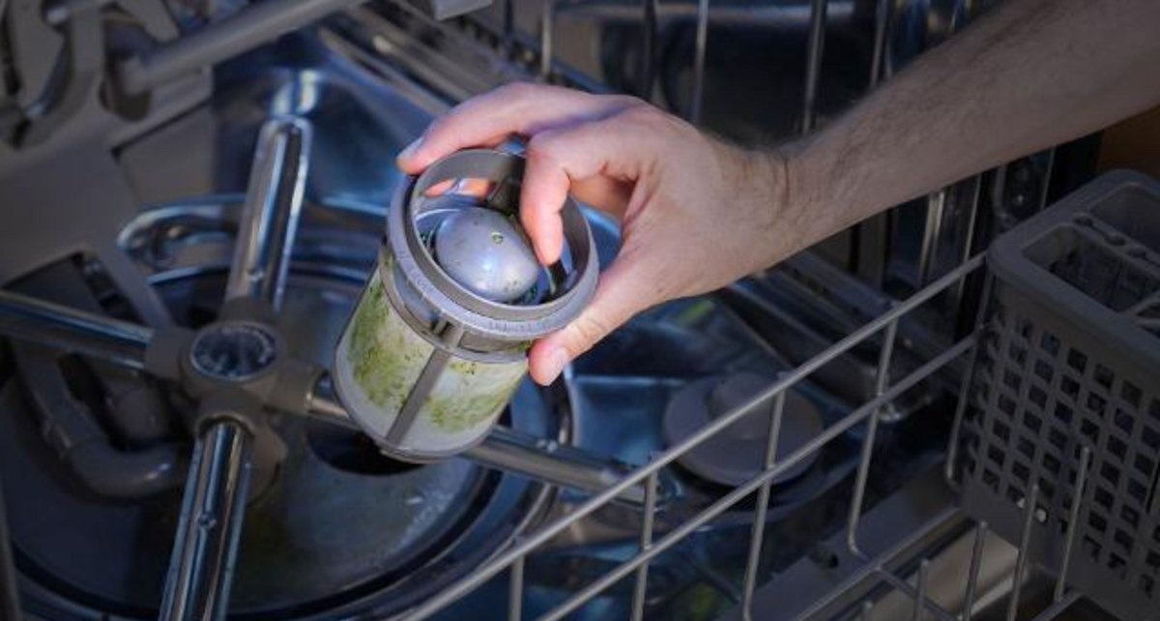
[request] ok so the circular metal disc seen at <739, 435> and the dishwasher filter seen at <456, 308>, which one is further away from the camera in this shot
[reply] The circular metal disc.
[request] The dishwasher filter seen at <456, 308> — real length (cm)?
[reply] 11.3 cm.
[request] Quick question, how long is the circular metal disc seen at <739, 435> (cm)?
[reply] 7.1 cm.
